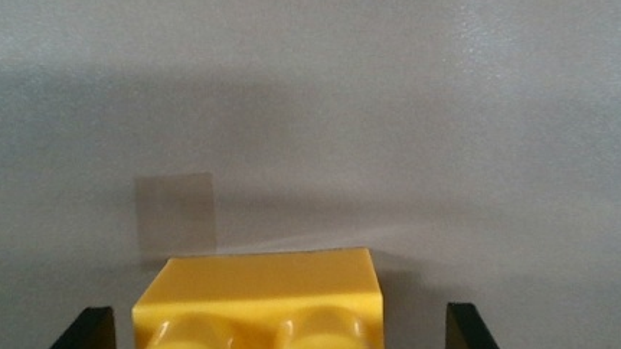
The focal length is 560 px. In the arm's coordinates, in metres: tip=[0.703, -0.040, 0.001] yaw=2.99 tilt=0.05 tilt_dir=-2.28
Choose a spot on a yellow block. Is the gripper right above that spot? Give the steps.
Yellow block: at (245, 336)
Where the gripper would land: (283, 315)
Error right in the picture ≈ -0.008 m
Error up in the picture ≈ 0.006 m (measured parallel to the ground, though from here the point appears below the landing spot)
Picture right, in the arm's axes = (cos(yaw), sin(yaw)) = (cos(2.99), sin(2.99)) = (-0.989, 0.151)
Picture up, in the arm's axes = (-sin(yaw), cos(yaw)) = (-0.151, -0.989)
Move = error right × picture right + error up × picture up = -0.008 × (-0.989, 0.151) + 0.006 × (-0.151, -0.989) = (0.007, -0.007) m
Target = tip + move = (0.703, -0.040) + (0.007, -0.007) = (0.710, -0.047) m
Distance to move = √(0.007² + (-0.007)²) = 0.010 m
Lined up (within 0.02 m)? 0.010 < 0.02, so yes
